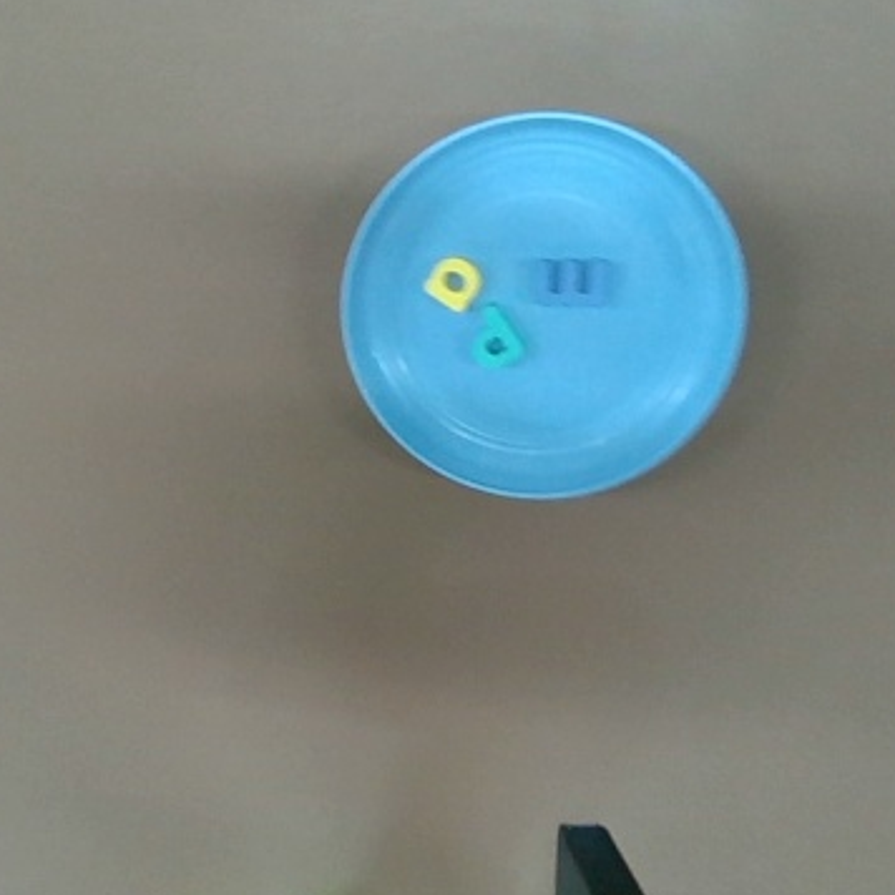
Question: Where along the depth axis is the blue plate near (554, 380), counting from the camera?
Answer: 51.5 cm

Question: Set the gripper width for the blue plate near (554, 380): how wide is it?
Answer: 19.6 cm

